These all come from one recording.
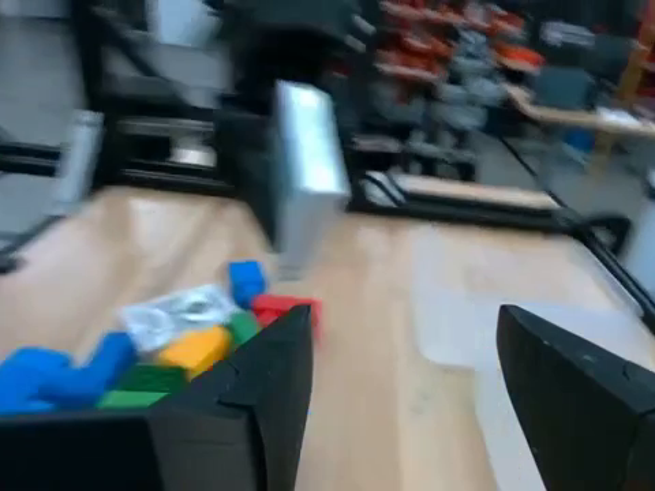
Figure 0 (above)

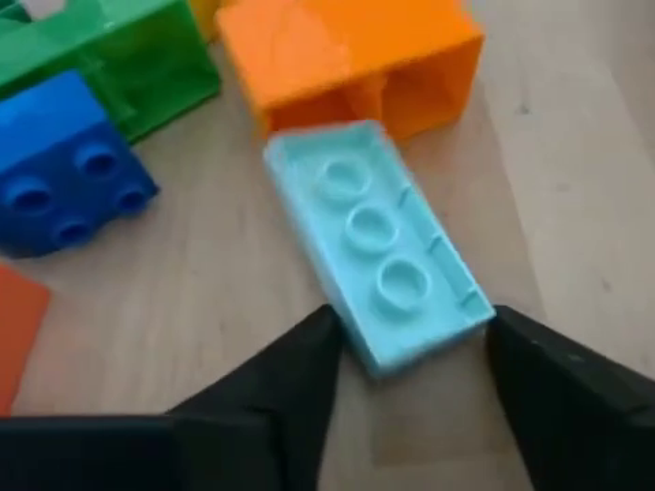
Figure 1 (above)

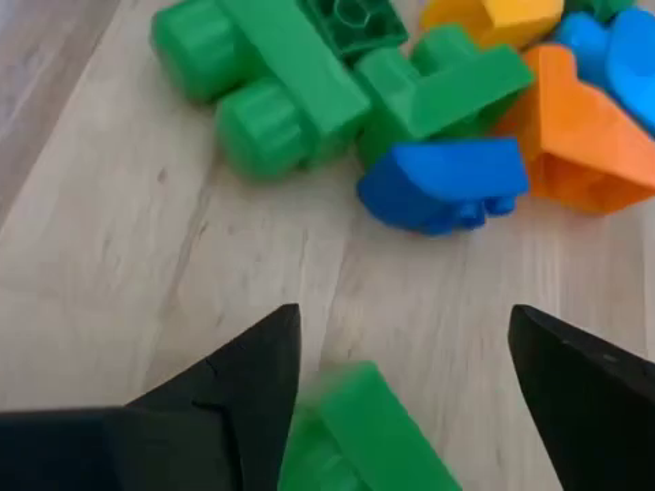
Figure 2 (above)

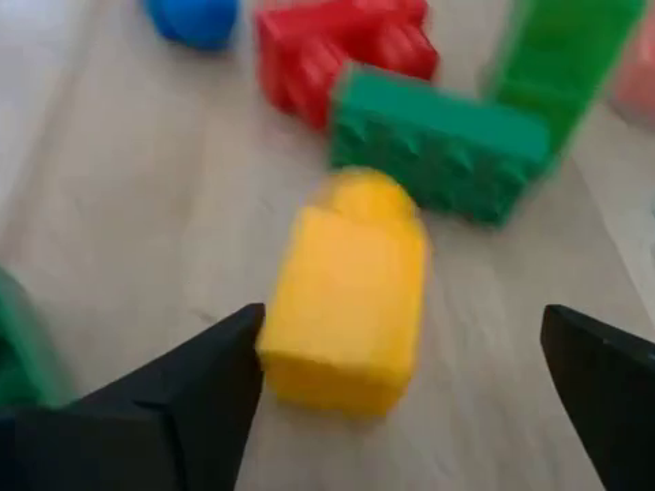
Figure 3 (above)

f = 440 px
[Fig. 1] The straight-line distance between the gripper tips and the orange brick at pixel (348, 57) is 6.3 cm.
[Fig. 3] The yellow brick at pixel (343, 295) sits 9.3 cm from the camera.
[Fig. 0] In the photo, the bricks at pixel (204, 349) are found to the left of the gripper.
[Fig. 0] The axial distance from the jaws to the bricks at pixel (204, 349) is 20.8 cm.
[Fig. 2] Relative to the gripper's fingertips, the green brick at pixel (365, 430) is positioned 1.1 cm to the left, 2.9 cm down and 0.5 cm back.
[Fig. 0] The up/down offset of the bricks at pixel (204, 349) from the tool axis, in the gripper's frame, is 14.7 cm down.
